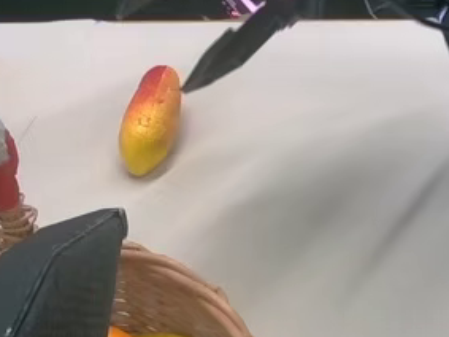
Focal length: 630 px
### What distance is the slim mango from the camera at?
Around 50.8 centimetres.

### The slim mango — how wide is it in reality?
Around 5.0 centimetres.

